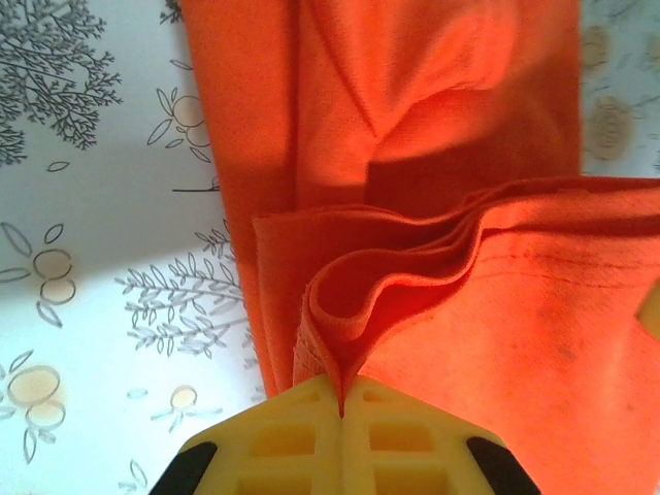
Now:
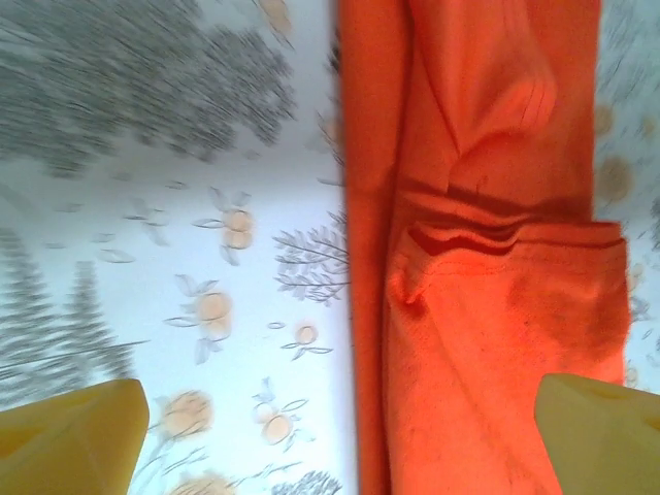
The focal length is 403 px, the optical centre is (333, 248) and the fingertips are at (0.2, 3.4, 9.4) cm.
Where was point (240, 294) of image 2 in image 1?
[73, 362]
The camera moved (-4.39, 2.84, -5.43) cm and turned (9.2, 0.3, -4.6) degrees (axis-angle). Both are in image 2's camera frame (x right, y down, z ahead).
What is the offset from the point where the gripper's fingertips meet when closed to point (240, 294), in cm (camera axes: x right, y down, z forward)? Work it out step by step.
Match in image 1: (73, 362)
Lens distortion: small
Corrected for the turn = (73, 362) rotated by (-9.2, -0.3, 4.6) degrees = (43, 413)
Parallax in x = 43 − 240 = -197 px
Pixels from centre = 43 − 333 = -290 px
Depth = (focal length × move right − pixels from centre × move ahead) / parallax = (403 × (-4.39) − (-290) × (-5.43)) / (-197) = (-1769.17 − 1574.7) / (-197) = -3343.87 / (-197) = 17.0 cm
Right of the camera = (x − centre x) × depth / focal length = (240 − 333) × 17.0 / 403 = -3.9 cm
Down from the camera = (y − centre y) × depth / focal length = (294 − 248) × 17.0 / 403 = 1.9 cm
From the fingertips = (right, down, depth) − fingertips = (-3.9, 1.9, 17.0) − (0.2, 3.4, 9.4) = (-4.1, -1.5, 7.6) cm
Between the fingers? no
